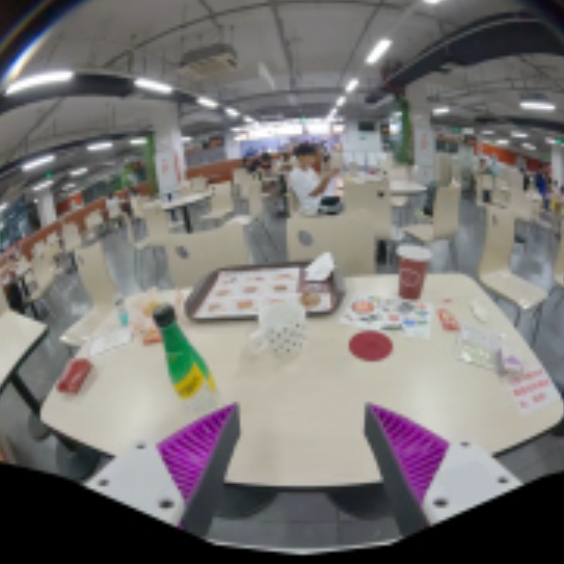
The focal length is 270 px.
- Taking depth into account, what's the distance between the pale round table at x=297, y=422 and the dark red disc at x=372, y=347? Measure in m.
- about 0.227 m
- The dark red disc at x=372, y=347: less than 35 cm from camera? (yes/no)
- no
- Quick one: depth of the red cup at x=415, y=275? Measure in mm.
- about 618 mm
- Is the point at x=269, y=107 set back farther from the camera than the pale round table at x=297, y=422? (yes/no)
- yes
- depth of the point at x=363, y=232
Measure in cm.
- about 103.1 cm
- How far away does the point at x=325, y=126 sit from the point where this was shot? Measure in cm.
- about 674.9 cm
